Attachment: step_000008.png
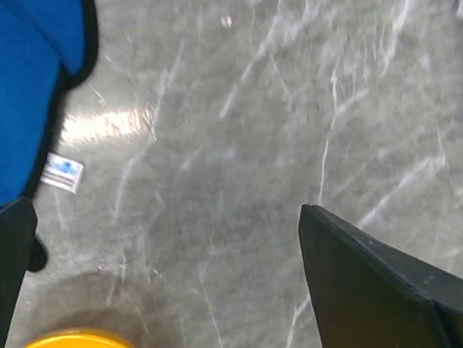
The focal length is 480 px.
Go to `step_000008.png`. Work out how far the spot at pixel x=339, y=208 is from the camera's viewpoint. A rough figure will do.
~14 inches
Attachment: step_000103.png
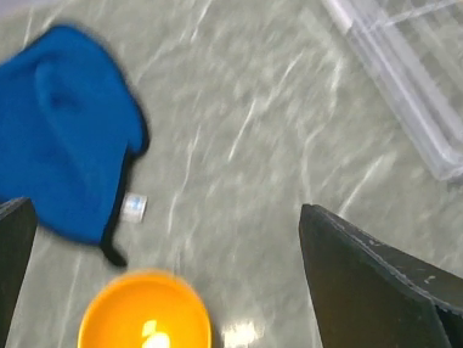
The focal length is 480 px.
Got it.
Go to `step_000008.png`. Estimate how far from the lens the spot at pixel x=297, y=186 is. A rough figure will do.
~14 inches
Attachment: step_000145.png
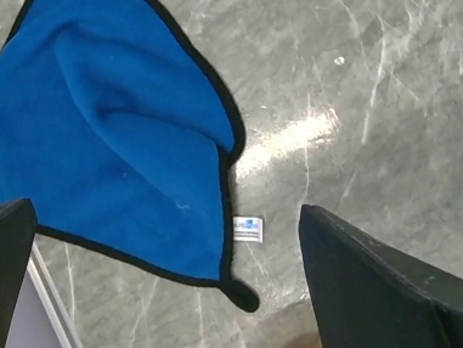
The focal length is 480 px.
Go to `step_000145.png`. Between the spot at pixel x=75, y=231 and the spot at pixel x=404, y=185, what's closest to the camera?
the spot at pixel x=404, y=185
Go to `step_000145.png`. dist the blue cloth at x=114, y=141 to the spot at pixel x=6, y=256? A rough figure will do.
~10 inches
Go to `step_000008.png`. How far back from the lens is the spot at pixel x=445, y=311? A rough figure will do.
~3 inches
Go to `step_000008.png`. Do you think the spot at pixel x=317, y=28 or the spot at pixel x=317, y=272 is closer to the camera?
the spot at pixel x=317, y=272
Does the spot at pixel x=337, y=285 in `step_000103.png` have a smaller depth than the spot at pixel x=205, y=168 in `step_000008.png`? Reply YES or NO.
YES
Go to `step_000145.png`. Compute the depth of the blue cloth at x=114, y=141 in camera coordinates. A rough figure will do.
~15 inches
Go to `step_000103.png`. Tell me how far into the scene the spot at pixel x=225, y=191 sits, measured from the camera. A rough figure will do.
~20 inches
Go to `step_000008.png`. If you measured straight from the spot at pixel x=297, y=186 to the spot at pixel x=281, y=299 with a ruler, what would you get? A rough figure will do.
~3 inches
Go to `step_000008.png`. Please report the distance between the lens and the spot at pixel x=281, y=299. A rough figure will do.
~14 inches
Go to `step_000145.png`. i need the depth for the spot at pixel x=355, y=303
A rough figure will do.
~4 inches
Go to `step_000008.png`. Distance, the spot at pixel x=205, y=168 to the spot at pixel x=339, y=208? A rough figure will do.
~4 inches
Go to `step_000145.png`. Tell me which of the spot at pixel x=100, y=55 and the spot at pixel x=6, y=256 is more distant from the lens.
the spot at pixel x=100, y=55
